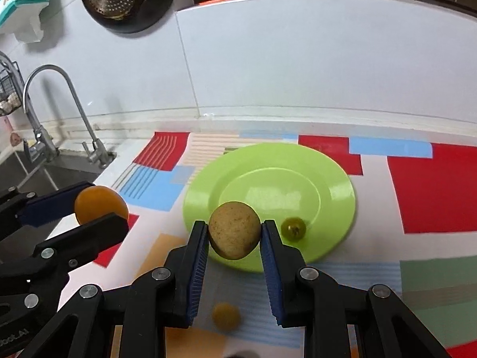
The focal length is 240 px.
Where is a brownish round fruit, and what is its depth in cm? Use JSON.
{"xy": [234, 235], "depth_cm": 10.5}
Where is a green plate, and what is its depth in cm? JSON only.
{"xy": [334, 182], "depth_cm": 30.3}
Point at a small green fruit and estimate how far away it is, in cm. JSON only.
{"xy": [293, 227], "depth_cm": 24.5}
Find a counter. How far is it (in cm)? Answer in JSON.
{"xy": [441, 190], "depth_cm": 26.2}
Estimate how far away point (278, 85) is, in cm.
38.1
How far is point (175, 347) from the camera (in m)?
0.18
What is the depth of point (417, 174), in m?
0.30
